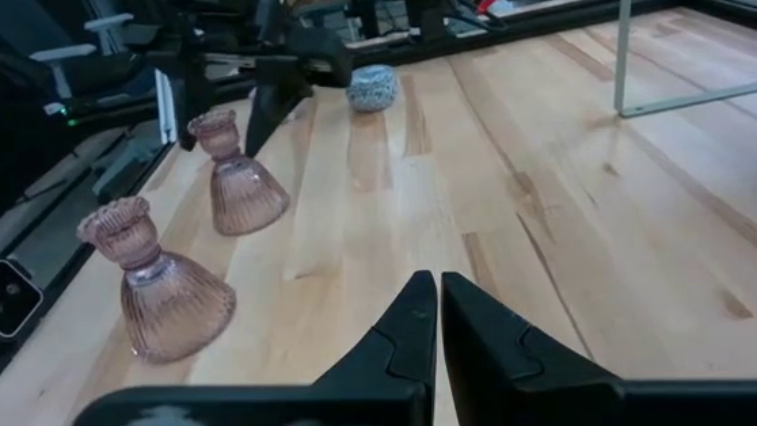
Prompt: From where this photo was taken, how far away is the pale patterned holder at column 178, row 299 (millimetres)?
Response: 270 millimetres

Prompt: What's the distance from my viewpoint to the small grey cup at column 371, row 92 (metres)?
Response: 0.508 metres

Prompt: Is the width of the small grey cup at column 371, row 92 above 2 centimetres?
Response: Yes

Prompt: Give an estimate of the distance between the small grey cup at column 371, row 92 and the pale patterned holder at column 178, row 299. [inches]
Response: 12.8 inches

